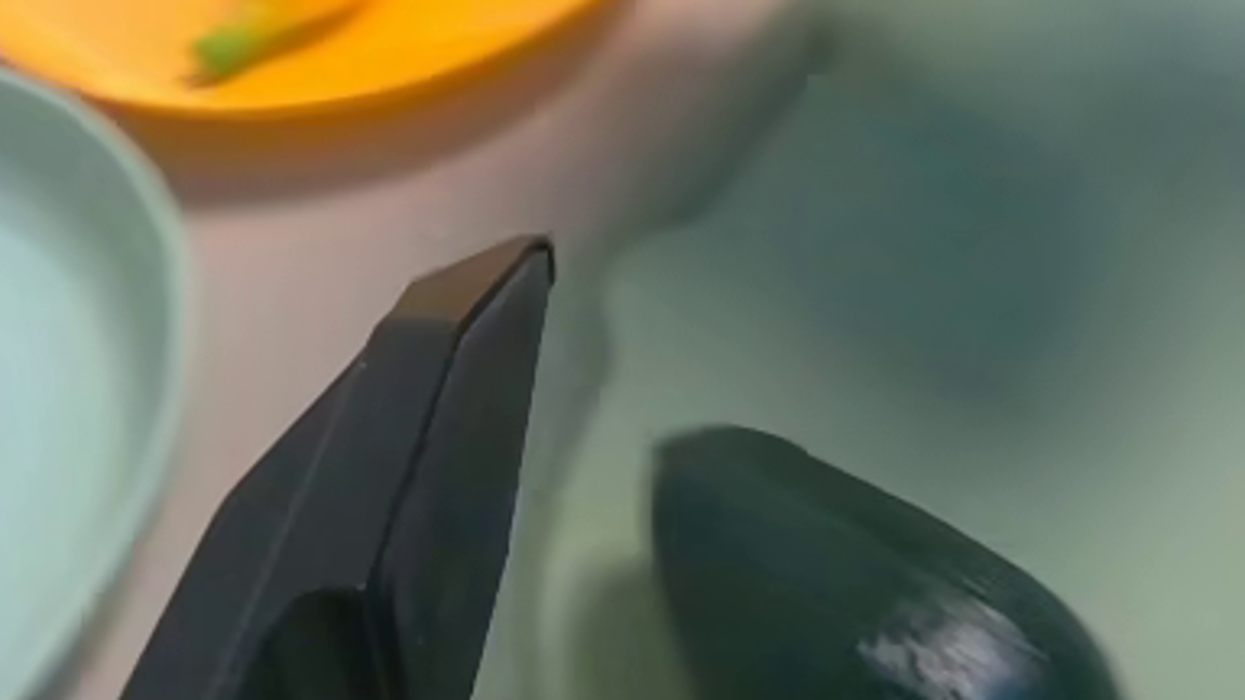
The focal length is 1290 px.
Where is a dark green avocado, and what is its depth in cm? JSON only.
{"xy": [889, 682], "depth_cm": 16.4}
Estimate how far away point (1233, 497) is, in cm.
24.8
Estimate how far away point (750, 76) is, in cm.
32.5
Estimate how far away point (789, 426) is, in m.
0.261
